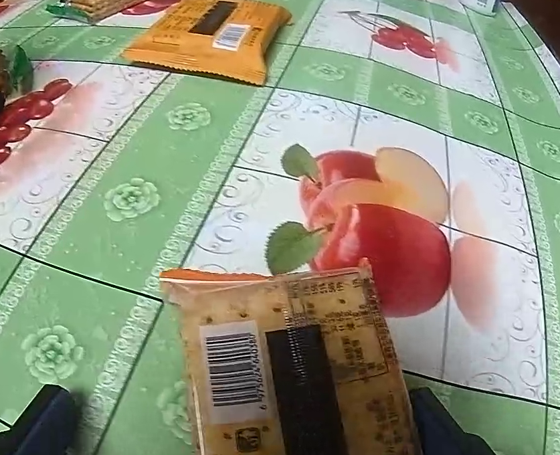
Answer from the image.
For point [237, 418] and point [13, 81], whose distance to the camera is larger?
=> point [13, 81]
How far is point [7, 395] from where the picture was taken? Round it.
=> 0.10 m
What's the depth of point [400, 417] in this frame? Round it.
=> 0.10 m
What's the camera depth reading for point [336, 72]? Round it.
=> 0.23 m
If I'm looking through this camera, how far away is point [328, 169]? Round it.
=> 0.17 m
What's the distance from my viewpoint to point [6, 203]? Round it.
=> 0.15 m
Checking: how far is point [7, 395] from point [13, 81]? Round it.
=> 0.19 m
